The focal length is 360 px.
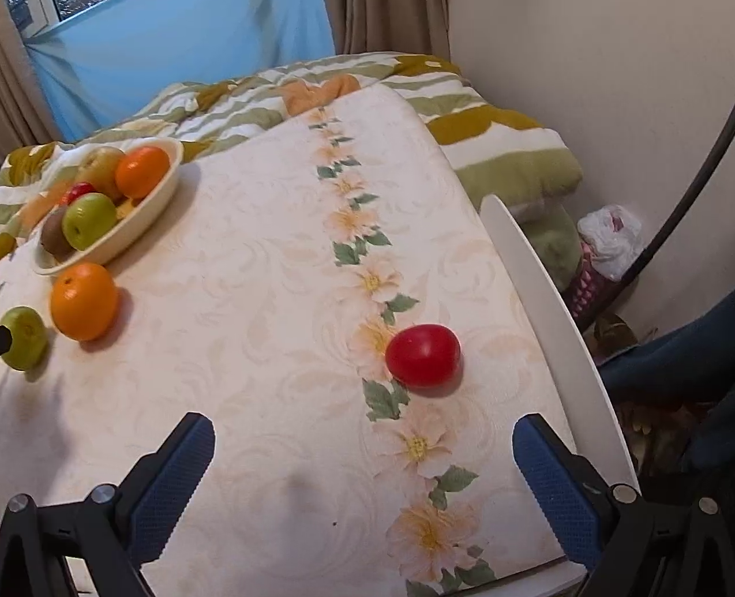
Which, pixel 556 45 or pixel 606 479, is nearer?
pixel 606 479

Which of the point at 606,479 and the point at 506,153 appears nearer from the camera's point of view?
the point at 606,479

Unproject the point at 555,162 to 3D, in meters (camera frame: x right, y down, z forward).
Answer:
(0.277, -0.205, 0.444)

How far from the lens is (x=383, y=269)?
0.214 metres

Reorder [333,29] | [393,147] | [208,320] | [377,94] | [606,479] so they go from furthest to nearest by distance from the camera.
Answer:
[333,29] > [377,94] > [393,147] > [208,320] > [606,479]

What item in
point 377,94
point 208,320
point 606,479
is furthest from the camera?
point 377,94

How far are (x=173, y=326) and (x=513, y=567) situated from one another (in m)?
0.232

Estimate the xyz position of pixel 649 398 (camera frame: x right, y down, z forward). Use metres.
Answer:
(0.315, 0.105, 0.288)

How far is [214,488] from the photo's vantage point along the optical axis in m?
0.144

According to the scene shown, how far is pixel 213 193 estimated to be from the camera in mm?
290

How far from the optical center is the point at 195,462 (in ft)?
0.288

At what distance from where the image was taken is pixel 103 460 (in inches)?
6.00

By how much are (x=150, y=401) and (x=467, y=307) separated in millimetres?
191

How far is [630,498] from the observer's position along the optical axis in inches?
2.15

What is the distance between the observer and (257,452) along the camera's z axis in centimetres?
15.5

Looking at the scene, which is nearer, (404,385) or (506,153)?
(404,385)

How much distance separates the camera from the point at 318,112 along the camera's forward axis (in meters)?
0.370

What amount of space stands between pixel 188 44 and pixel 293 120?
1.279 m

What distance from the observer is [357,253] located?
8.83 inches

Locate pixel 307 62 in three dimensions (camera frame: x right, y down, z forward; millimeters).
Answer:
(-212, -867, 1069)

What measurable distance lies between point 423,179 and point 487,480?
206mm

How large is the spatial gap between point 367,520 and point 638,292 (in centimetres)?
73.2

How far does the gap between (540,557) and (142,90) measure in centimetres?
179.2
